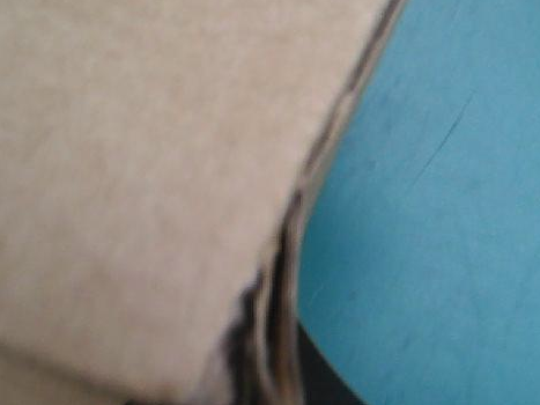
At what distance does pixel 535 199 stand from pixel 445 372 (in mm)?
79

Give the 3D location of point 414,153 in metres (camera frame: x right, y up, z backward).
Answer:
(0.059, 0.020, -0.237)

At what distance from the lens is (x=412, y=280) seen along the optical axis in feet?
0.791

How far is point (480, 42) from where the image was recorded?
23.2 centimetres

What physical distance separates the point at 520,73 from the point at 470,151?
3.6 centimetres

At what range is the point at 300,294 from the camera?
0.243m

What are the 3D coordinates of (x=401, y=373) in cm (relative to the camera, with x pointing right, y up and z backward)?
(5.5, -7.1, -24.4)

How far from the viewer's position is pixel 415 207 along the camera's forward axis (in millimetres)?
239

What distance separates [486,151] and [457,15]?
5.5 centimetres

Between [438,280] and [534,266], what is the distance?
3.8cm

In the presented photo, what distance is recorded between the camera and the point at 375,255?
241 millimetres

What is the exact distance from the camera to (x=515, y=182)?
0.237m

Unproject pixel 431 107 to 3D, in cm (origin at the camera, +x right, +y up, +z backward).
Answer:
(6.5, 3.9, -23.5)

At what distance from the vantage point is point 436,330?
24.3cm

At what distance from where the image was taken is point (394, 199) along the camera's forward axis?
238mm

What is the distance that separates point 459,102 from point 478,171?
1.14 inches

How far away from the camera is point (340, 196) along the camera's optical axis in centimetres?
23.9
